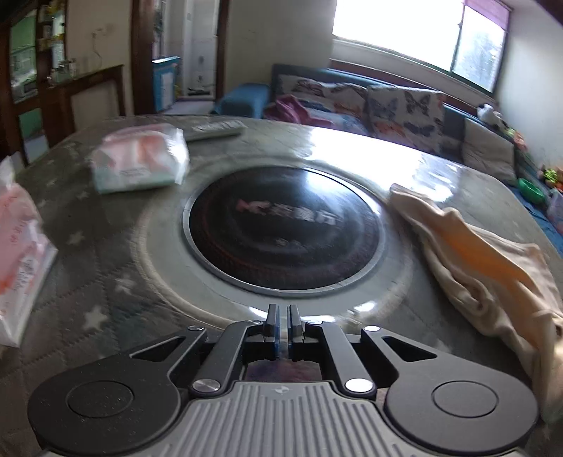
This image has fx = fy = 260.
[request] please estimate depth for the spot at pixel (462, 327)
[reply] Around 7.9 inches.
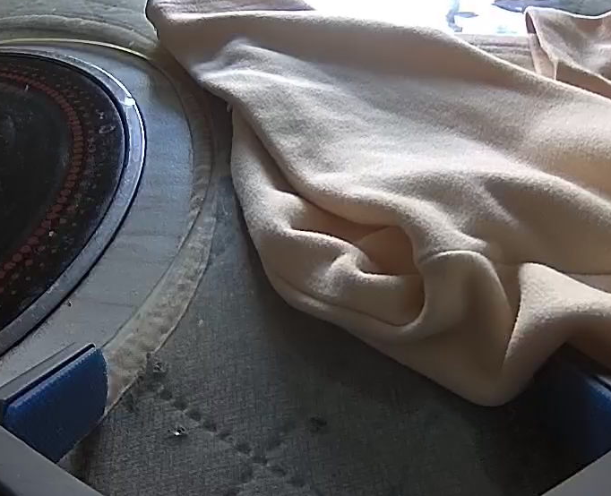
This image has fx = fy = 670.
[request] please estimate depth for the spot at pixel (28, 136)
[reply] Around 9.9 inches.
